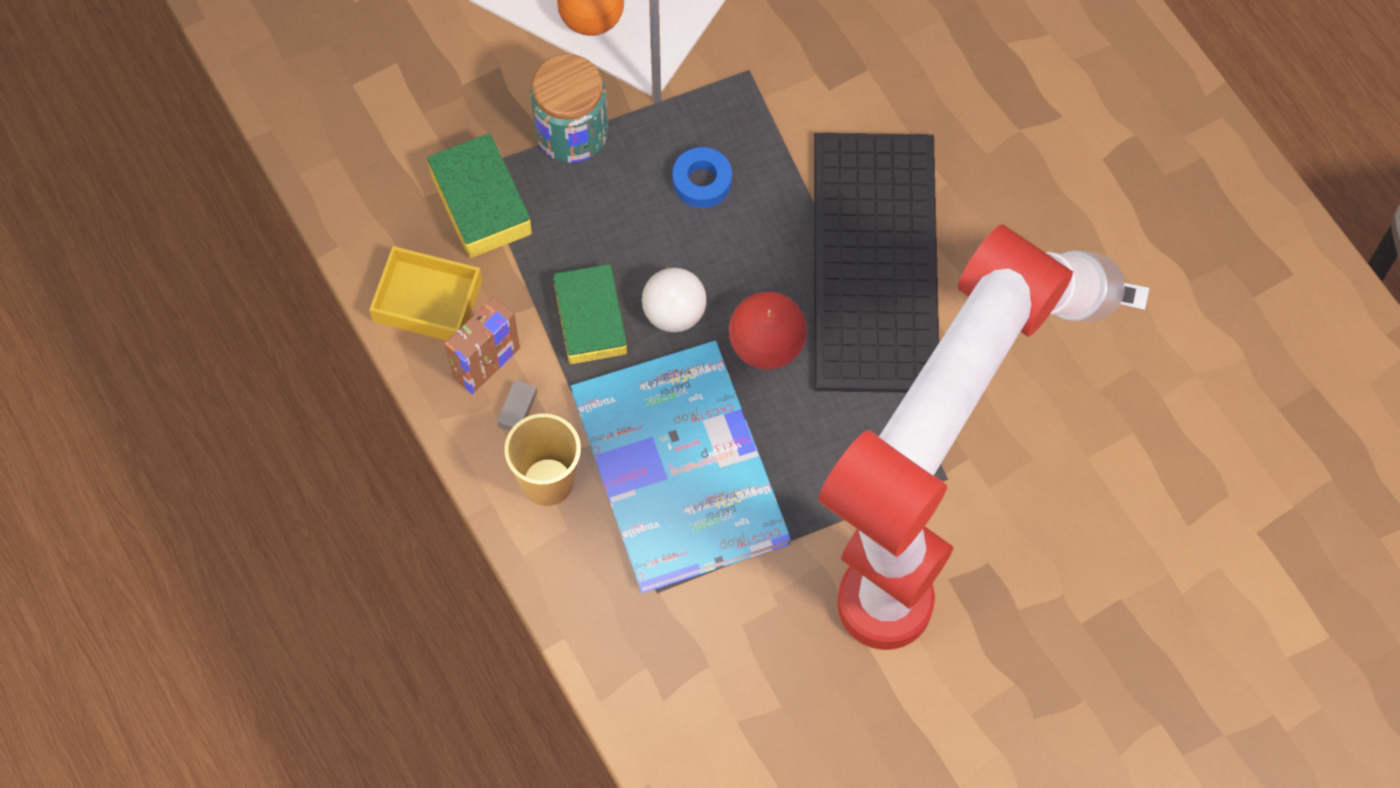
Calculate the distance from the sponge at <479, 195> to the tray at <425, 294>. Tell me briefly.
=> Just about 0.12 metres.
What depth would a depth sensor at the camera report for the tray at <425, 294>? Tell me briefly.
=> Roughly 2.47 metres from the viewpoint.
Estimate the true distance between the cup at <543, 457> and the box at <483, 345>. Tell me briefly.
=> Estimated: 0.13 metres.
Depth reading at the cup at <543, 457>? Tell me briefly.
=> Roughly 2.39 metres.
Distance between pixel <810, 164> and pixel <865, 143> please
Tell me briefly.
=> Somewhere around 0.06 metres.
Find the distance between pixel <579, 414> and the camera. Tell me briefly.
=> Around 2.42 metres.
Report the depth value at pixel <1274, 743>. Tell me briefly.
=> About 2.29 metres from the camera.
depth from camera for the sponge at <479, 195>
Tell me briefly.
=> Estimated at 2.47 metres.
